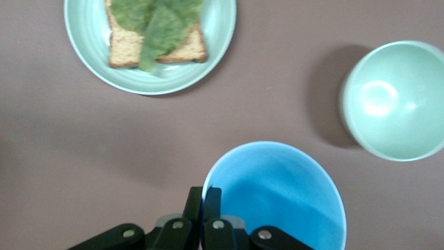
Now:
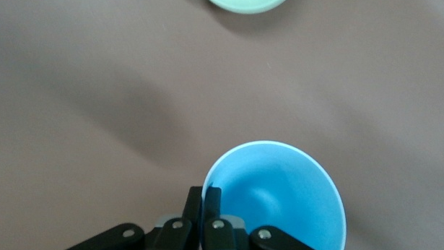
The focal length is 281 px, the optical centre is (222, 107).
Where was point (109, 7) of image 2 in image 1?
hidden
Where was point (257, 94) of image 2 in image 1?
[432, 208]
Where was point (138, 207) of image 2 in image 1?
out of view
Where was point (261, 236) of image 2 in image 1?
on the gripper
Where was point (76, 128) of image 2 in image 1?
out of view
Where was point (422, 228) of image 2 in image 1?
out of view
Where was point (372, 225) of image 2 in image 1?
out of view
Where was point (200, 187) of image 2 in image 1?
on the gripper
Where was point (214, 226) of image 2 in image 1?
on the gripper
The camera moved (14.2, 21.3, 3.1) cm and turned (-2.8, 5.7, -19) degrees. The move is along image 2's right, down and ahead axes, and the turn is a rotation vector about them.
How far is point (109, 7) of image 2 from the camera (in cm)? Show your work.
Match in image 1: hidden, so can't triangulate
Depth: about 34.1 cm
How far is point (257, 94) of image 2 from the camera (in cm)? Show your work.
Match in image 1: (432, 208)
Lens distortion: small
Corrected for the turn = (432, 208) rotated by (2.8, -5.7, 19) degrees = (351, 241)
Shift in y = 241 - 94 = 147 px
Pixels from centre = 241 - 107 = 134 px
Depth = (focal length * move down - pixels from centre * move ahead) / shift = (281 * 21.3 - 134 * 3.1) / 147 = (5985.3 - 415.4) / 147 = 5569.9 / 147 = 37.9 cm
